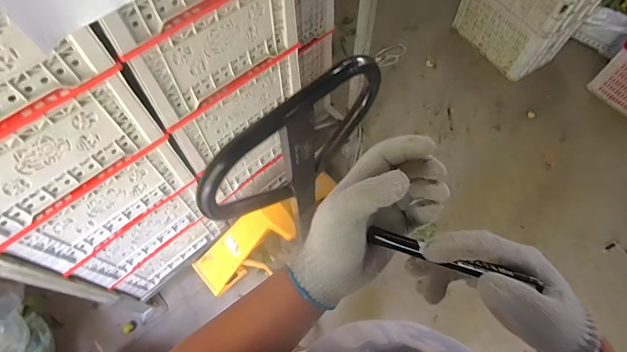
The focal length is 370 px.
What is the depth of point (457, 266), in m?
0.314
